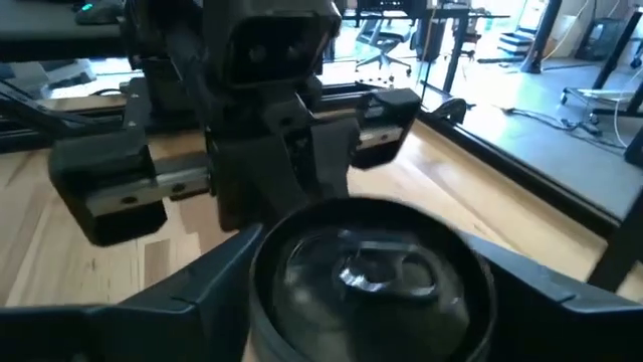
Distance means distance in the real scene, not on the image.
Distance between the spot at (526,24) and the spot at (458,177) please 544.2 cm
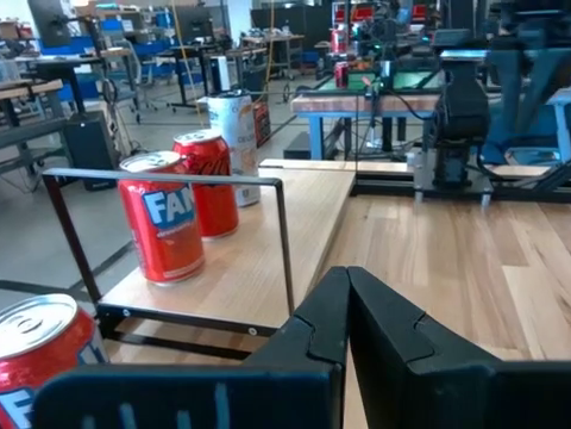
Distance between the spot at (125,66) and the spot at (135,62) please 14.1 cm
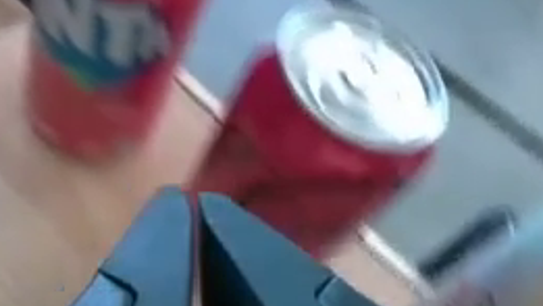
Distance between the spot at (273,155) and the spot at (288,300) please 14.3 cm
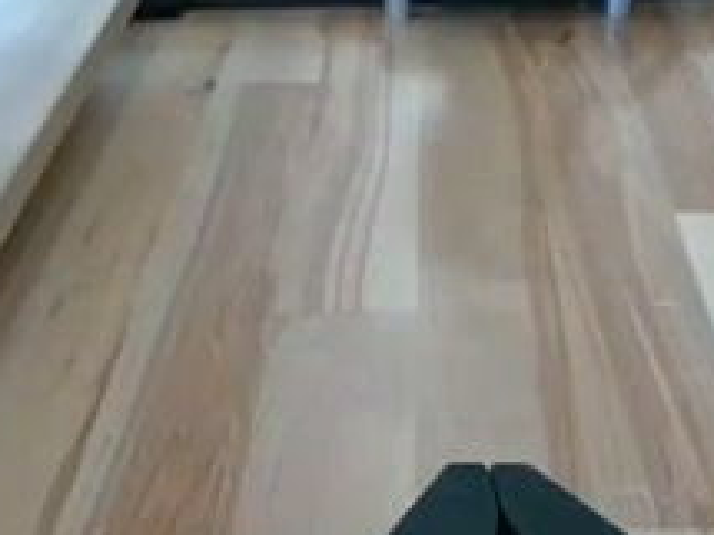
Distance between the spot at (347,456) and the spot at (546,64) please 25.8 cm
